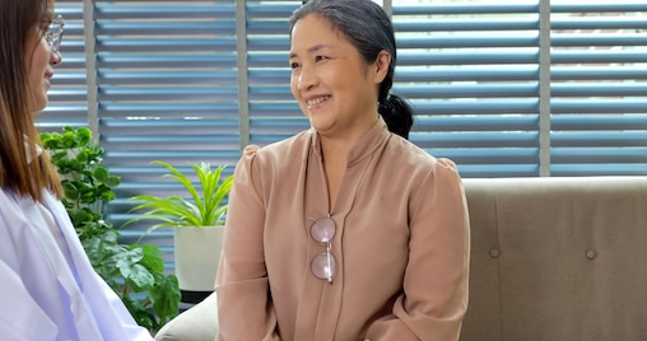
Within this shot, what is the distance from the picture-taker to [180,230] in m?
3.50

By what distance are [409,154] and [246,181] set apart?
40 centimetres

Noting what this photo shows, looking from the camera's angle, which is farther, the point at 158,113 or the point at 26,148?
the point at 158,113

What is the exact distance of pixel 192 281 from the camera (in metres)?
3.50

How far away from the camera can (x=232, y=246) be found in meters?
2.28

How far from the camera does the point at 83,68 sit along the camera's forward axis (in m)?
3.88

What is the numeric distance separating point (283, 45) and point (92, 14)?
2.54 feet

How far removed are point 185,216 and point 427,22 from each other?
1208 mm

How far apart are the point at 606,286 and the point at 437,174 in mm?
893

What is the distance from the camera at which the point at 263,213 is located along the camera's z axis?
229 centimetres

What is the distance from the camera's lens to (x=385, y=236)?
2192 millimetres

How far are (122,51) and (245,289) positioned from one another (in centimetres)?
185

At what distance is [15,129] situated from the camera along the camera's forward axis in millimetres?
1559

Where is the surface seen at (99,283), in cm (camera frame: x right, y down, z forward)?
(-43, 22, 183)

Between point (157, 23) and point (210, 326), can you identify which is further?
point (157, 23)

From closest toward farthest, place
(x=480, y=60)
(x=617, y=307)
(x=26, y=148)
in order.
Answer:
(x=26, y=148) → (x=617, y=307) → (x=480, y=60)

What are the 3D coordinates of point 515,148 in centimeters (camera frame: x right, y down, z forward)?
(76, -9, 380)

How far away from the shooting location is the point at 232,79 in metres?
3.82

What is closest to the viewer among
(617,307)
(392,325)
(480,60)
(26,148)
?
(26,148)

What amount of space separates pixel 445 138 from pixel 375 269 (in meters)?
1.66

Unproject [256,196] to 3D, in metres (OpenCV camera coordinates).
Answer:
(-0.16, 0.06, 2.29)

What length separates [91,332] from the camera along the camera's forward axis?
5.37 ft

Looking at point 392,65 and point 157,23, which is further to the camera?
point 157,23
